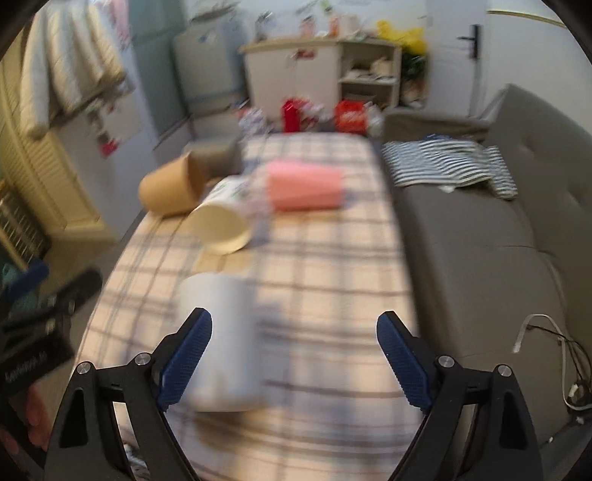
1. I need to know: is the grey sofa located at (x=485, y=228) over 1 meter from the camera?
No.
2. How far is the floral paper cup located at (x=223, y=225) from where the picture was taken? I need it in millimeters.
About 263 millimeters.
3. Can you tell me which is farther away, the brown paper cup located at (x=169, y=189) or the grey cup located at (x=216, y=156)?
The grey cup.
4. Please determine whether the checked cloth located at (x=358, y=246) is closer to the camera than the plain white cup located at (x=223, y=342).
No.
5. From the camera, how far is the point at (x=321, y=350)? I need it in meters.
About 0.194 meters.
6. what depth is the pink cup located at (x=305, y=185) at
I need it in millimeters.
About 287 millimeters.
